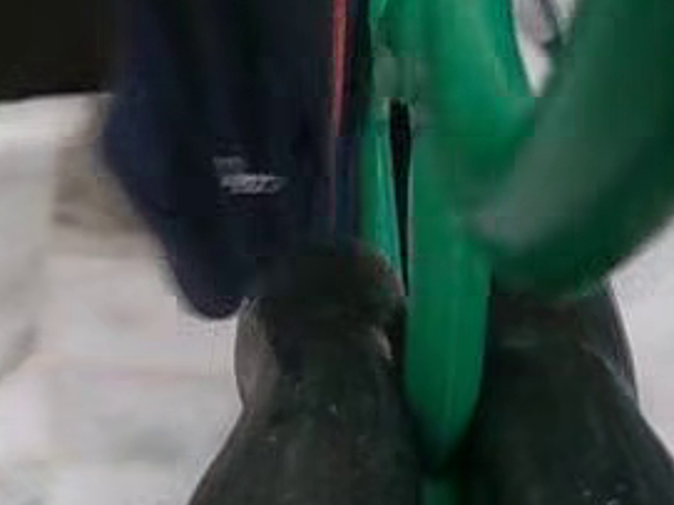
Input: I want to know how far pixel (588, 182) is from the camera. Roughly is fine.
Output: 73 mm
Input: Tell me the distance from the viewpoint to pixel (478, 302). Roughly is fine.
Output: 69 mm
Input: Straight-line distance, pixel (528, 434) to pixel (478, 302)? Roughly is fine.
Output: 10 mm
